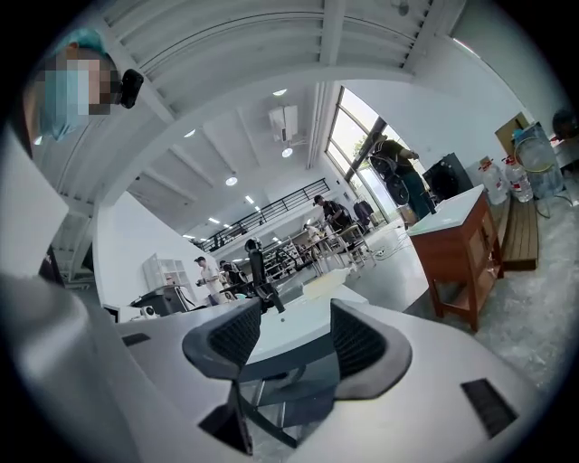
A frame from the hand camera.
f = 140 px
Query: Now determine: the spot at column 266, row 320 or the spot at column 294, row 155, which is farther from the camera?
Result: the spot at column 294, row 155
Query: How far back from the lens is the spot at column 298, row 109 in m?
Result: About 4.24 metres from the camera.
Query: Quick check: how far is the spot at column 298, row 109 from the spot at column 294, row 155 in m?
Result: It comes to 2.61 metres.
